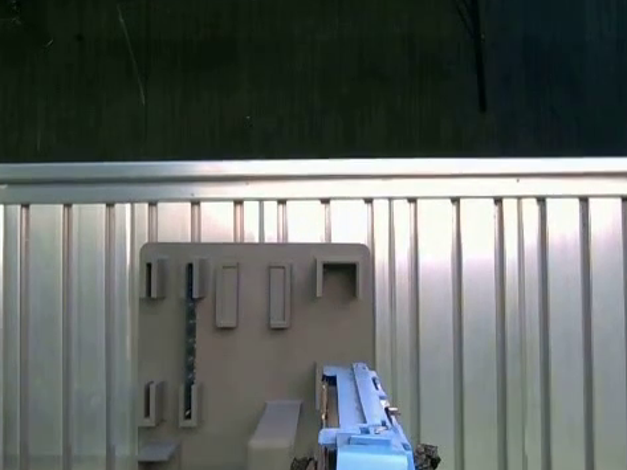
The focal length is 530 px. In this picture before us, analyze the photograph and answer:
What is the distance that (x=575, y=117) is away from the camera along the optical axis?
1.317 meters

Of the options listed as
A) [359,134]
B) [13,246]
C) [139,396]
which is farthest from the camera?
[359,134]

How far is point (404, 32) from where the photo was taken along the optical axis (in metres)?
1.336

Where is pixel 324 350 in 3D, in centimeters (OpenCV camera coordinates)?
(1.0, 10.3, 46.3)

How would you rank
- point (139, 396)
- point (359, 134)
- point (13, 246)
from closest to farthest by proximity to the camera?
1. point (139, 396)
2. point (13, 246)
3. point (359, 134)

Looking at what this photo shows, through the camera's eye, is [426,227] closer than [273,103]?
Yes

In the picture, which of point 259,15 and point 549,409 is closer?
point 549,409

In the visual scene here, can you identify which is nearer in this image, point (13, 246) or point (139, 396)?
point (139, 396)

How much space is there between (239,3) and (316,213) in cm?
105.4

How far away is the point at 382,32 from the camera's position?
1.337 m

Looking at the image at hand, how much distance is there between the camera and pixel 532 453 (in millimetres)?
461

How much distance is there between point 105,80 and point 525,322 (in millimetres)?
1222

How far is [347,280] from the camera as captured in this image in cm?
46.8

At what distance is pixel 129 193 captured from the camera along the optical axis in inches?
19.17

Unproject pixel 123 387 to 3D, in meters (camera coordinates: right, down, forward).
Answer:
(-0.172, 0.139, 0.475)

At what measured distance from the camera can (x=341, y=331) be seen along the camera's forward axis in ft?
1.522

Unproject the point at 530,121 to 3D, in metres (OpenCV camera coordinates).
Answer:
(0.549, -0.287, 1.316)

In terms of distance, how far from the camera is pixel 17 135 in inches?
52.55

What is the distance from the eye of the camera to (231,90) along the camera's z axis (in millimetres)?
1334

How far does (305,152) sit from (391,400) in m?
0.926

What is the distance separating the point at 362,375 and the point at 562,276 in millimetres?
326

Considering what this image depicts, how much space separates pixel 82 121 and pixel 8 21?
319 millimetres

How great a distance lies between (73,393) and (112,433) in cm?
5.1
